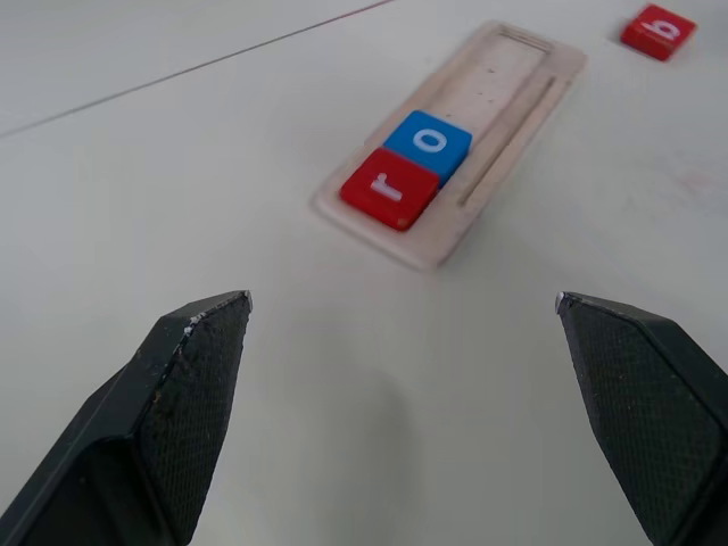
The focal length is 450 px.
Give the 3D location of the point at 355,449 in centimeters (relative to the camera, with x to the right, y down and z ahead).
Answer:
(-0.2, 5.0, 12.8)

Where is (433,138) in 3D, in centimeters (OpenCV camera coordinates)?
(3.0, -5.9, 19.3)

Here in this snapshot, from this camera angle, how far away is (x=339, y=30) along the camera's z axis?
0.243 m

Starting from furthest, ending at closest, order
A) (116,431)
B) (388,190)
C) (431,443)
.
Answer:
(388,190) > (431,443) > (116,431)

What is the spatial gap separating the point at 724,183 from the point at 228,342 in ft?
0.728

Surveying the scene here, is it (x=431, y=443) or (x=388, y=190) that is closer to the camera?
(x=431, y=443)

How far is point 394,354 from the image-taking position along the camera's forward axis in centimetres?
14.7

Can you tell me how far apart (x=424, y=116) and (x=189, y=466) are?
17.4 cm

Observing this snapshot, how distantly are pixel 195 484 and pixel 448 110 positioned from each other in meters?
0.195

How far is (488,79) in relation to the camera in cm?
22.9

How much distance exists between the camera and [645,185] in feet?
0.632

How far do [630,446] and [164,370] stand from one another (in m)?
0.075

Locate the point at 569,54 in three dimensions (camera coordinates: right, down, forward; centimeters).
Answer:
(11.2, -12.1, 24.1)

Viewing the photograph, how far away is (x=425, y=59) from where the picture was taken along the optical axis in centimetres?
23.4

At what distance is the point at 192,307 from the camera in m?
0.084

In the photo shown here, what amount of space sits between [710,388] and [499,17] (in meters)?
0.256

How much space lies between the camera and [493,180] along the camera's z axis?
19.3 cm

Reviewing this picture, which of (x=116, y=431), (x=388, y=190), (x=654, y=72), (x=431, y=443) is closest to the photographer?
(x=116, y=431)

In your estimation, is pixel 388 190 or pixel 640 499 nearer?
pixel 640 499

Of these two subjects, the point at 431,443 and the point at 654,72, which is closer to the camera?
the point at 431,443

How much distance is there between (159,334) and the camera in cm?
7.1

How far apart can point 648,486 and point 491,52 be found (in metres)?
0.232

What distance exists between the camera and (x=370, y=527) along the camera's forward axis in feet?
0.382
